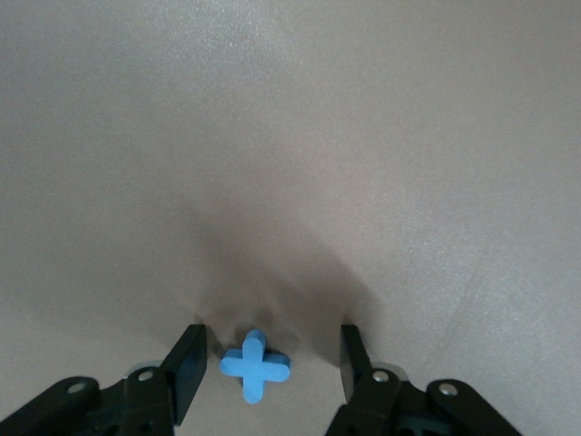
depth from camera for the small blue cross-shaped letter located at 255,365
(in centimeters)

14.6cm.

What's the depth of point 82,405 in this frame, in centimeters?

Close to 9.9cm.

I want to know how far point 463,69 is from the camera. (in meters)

Its depth is about 0.135m.

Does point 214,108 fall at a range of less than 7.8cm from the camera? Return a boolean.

false

